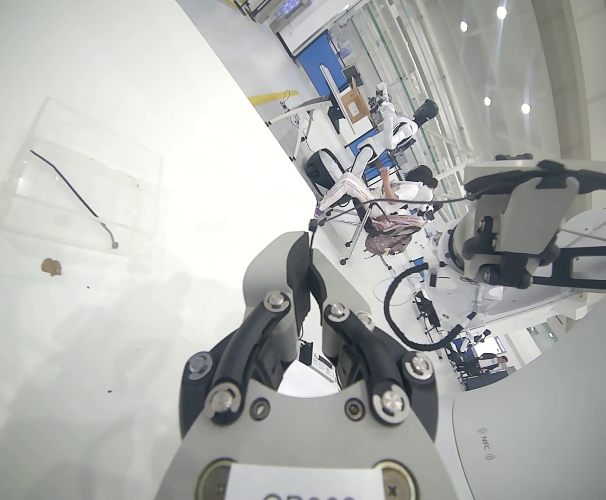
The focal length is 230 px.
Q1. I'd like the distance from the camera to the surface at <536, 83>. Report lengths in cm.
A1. 318.9 cm

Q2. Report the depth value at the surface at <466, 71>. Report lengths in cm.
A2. 427.8 cm

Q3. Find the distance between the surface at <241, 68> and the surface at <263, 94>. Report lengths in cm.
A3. 35.3 cm

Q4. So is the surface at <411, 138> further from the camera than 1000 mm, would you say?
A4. yes

